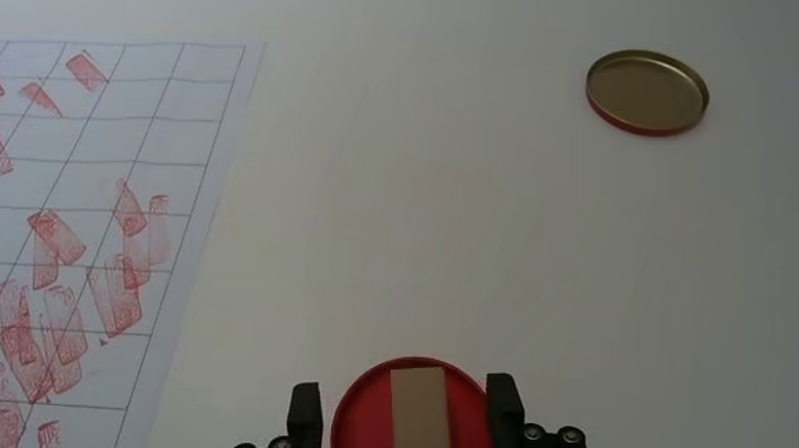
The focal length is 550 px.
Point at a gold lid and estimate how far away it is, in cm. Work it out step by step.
Location: (649, 93)
Edge pixels: (585, 93), (708, 93)
Apparent size = 708 - 585 = 123 px
True size: about 6.7 cm
Distance from the camera = focal length * true size / apparent size = 550 * 6.7 / 123 = 30.0 cm
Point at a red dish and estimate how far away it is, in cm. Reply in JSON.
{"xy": [365, 445], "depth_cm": 20.3}
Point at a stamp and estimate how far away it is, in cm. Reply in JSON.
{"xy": [421, 440], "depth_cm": 19.1}
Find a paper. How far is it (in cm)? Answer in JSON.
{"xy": [102, 287], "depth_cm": 25.1}
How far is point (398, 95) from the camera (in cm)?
30.5
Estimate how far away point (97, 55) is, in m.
0.329
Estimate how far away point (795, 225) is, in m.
0.257
